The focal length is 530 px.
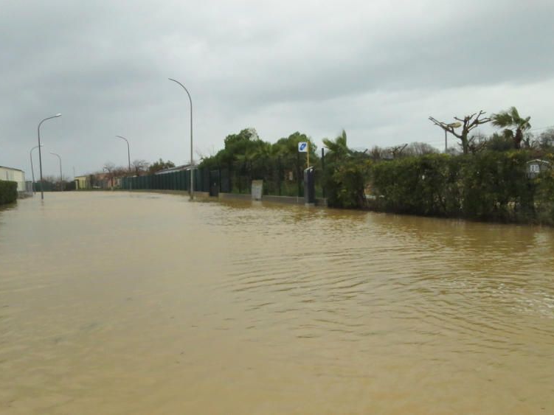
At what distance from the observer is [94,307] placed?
207 inches

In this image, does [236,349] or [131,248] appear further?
[131,248]

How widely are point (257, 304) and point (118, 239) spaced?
6.52 meters

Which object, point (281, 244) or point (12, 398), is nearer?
point (12, 398)

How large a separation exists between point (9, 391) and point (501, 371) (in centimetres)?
310

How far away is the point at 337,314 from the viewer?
483 cm

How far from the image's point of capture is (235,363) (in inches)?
144

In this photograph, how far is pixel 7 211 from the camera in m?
24.7

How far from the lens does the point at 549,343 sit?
3.89 m

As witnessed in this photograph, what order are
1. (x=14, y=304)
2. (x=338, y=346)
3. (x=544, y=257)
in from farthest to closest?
1. (x=544, y=257)
2. (x=14, y=304)
3. (x=338, y=346)

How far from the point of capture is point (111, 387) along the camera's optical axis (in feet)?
10.9

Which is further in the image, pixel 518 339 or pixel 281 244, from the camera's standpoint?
pixel 281 244

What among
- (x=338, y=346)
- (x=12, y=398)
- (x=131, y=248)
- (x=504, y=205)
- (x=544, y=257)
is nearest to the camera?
(x=12, y=398)

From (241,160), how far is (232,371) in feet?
109

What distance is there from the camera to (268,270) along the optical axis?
7.15 meters

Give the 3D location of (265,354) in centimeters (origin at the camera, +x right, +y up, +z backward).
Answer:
(-9, -106, -384)

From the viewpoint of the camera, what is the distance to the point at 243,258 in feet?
26.9

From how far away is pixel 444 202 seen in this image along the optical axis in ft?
51.0

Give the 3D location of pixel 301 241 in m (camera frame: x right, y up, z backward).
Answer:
(0.47, -0.66, -10.29)

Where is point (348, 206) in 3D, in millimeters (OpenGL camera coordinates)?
(2810, 58, -20765)

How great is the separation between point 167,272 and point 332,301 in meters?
2.66

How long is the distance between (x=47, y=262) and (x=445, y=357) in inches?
254

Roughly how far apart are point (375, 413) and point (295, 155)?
2570 centimetres
